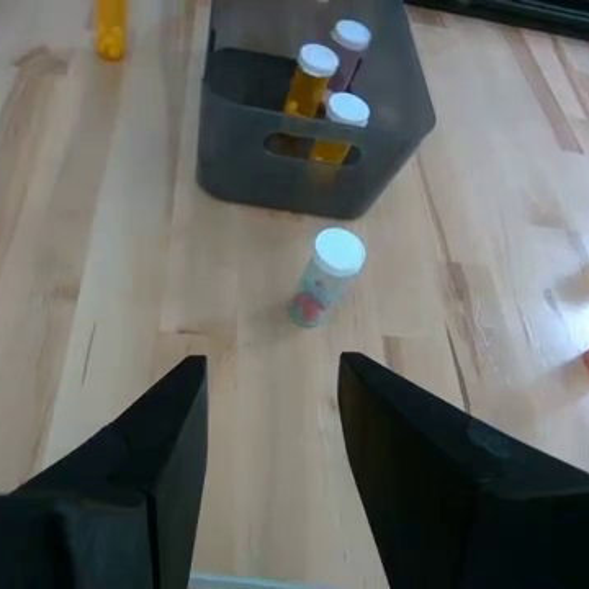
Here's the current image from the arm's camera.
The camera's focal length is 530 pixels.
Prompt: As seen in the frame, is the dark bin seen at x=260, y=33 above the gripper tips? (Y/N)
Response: Y

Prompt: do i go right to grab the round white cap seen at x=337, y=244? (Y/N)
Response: Y

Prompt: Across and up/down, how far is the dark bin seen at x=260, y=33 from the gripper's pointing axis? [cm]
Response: right 1 cm, then up 10 cm

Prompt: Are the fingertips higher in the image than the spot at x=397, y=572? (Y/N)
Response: Y

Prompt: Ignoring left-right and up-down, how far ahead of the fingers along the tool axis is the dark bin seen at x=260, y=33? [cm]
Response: approx. 39 cm

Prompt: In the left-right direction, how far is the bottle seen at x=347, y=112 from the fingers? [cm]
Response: right 6 cm

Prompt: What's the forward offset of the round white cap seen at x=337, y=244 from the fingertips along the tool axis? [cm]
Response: approx. 16 cm

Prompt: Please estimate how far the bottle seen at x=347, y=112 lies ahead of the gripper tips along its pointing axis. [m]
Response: approx. 0.24 m

